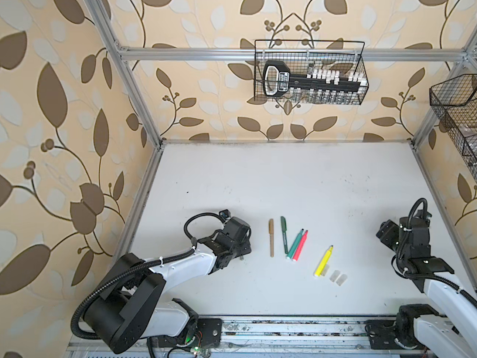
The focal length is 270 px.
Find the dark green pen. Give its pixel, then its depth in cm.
(283, 223), 96.6 cm
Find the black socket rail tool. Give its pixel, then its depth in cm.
(278, 80), 85.2 cm
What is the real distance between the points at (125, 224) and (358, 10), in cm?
109.1
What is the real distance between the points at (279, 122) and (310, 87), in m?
0.33
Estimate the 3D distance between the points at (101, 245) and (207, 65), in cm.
70.4
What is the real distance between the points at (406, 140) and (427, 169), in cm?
16.2
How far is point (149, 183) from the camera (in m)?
1.12
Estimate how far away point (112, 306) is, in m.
0.44
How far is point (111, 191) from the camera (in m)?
0.94
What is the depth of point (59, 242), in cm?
70.7
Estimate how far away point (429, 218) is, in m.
0.74
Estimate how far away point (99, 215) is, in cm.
87.1
